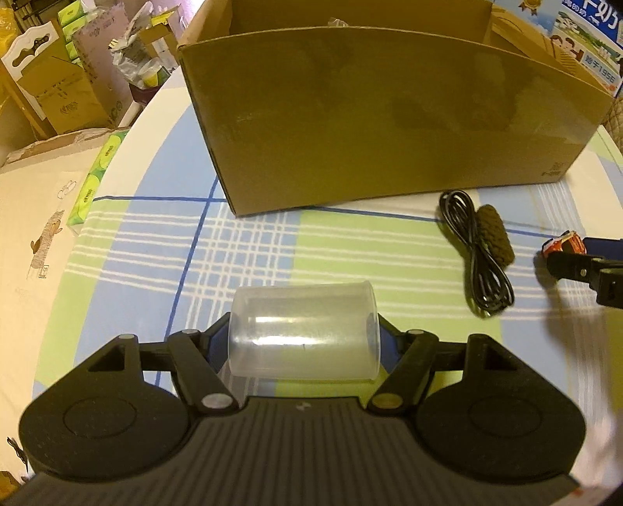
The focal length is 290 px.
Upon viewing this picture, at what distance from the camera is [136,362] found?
0.072 metres

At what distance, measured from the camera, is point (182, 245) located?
0.192 m

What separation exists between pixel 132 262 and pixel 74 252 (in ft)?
0.227

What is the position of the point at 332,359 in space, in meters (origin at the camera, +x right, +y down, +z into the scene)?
(0.013, 0.049, 0.121)

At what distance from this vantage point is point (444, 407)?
0.054m

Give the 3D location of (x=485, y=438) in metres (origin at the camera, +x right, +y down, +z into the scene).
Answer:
(0.037, 0.039, 0.041)

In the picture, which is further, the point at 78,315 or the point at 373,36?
the point at 78,315

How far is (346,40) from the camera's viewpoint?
0.096 metres

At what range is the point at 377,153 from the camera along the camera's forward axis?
0.162 meters

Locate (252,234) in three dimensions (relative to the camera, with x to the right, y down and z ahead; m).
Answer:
(-0.035, -0.009, 0.197)

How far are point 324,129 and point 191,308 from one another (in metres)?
0.131

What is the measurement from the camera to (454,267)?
0.594 feet

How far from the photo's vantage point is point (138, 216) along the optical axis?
0.673 ft

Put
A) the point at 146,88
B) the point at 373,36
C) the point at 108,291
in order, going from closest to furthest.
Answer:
the point at 373,36 → the point at 108,291 → the point at 146,88

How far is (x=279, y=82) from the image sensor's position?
112mm

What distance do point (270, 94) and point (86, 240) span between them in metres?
0.196

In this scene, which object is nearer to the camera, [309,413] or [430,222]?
[309,413]

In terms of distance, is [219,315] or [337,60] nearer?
[337,60]

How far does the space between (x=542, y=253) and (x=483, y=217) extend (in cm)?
8.0

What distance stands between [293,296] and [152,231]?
5.09 inches

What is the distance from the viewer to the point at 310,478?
38mm

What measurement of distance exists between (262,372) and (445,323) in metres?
0.115

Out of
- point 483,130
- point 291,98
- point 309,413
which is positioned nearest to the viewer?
point 309,413
